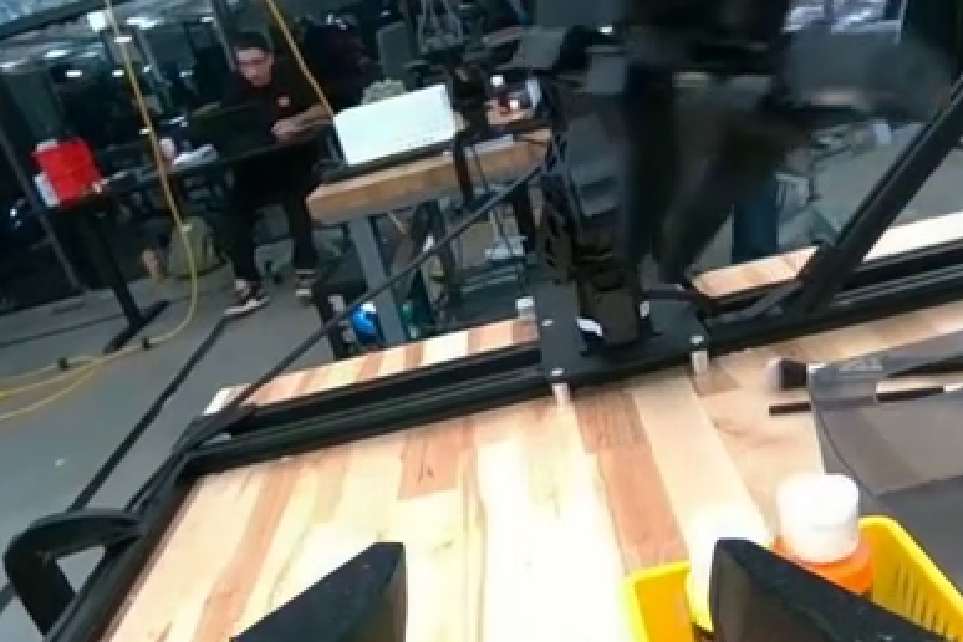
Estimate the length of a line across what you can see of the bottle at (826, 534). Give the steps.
Actual size ≈ 2.6 cm
Edge pixels: (779, 537), (858, 532)
Apparent size = √((858 - 779)² + (537 - 532)²) = 79 px
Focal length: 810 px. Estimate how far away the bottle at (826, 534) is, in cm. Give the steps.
Distance from the camera = focal length · actual size / apparent size = 810 · 2.6 / 79 = 26.7 cm
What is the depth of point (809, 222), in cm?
255.2
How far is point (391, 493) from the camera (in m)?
0.567
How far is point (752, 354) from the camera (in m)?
0.608
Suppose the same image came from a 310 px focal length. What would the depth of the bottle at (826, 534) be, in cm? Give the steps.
Distance from the camera = focal length · actual size / apparent size = 310 · 2.6 / 79 = 10.2 cm
